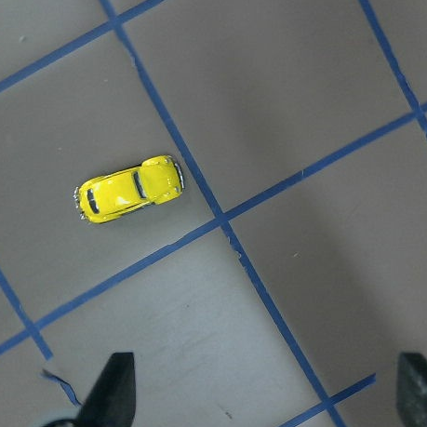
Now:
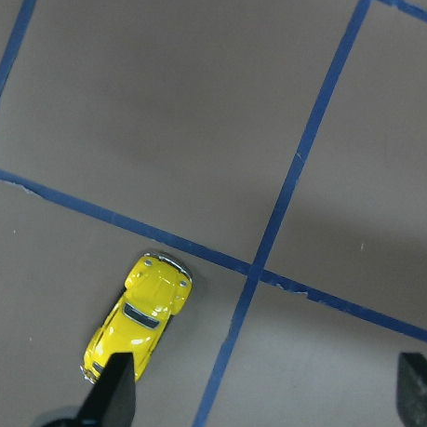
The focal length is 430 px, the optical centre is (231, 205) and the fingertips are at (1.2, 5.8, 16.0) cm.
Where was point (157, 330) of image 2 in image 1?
[140, 202]
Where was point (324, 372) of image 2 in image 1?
[213, 311]
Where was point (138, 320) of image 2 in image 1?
[136, 186]
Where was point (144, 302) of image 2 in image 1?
[147, 181]
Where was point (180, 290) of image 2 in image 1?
[172, 191]
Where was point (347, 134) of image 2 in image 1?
[338, 182]
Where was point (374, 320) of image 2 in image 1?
[266, 303]
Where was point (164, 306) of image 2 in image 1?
[155, 192]
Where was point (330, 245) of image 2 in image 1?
[277, 238]
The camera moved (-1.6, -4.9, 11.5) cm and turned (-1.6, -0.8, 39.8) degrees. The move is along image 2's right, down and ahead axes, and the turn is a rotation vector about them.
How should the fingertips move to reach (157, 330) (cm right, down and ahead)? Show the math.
Same point in image 1: (140, 202)
Lens distortion: small
Corrected for the turn = (140, 202) rotated by (1.6, 0.8, -39.8) degrees = (161, 248)
Parallax in y = 248 - 330 = -82 px
Pixels from centre = 248 - 205 = 43 px
Depth = (focal length * move down - pixels from centre * move ahead) / parallax = (430 * (-4.9) - 43 * 11.5) / (-82) = (-2107 - 494.5) / (-82) = -2601.5 / (-82) = 31.7 cm
Right of the camera = (x - centre x) * depth / focal length = (157 - 231) * 31.7 / 430 = -5.5 cm
Down from the camera = (y - centre y) * depth / focal length = (330 - 205) * 31.7 / 430 = 9.2 cm
From the fingertips = (right, down, depth) - fingertips = (-5.5, 9.2, 31.7) - (1.2, 5.8, 16.0) = (-6.7, 3.4, 15.7) cm
Would the fingertips close on that exact spot? no
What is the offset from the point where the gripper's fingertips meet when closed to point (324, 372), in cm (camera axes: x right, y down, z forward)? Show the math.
Same point in image 1: (213, 311)
Lens distortion: small
Corrected for the turn = (213, 311) rotated by (1.6, 0.8, -39.8) degrees = (286, 284)
Parallax in y = 284 - 372 = -88 px
Pixels from centre = 284 - 205 = 79 px
Depth = (focal length * move down - pixels from centre * move ahead) / parallax = (430 * (-4.9) - 79 * 11.5) / (-88) = (-2107 - 908.5) / (-88) = -3015.5 / (-88) = 34.3 cm
Right of the camera = (x - centre x) * depth / focal length = (324 - 231) * 34.3 / 430 = 7.4 cm
Down from the camera = (y - centre y) * depth / focal length = (372 - 205) * 34.3 / 430 = 13.3 cm
From the fingertips = (right, down, depth) - fingertips = (7.4, 13.3, 34.3) - (1.2, 5.8, 16.0) = (6.2, 7.5, 18.3) cm
Would the fingertips close on that exact spot? no
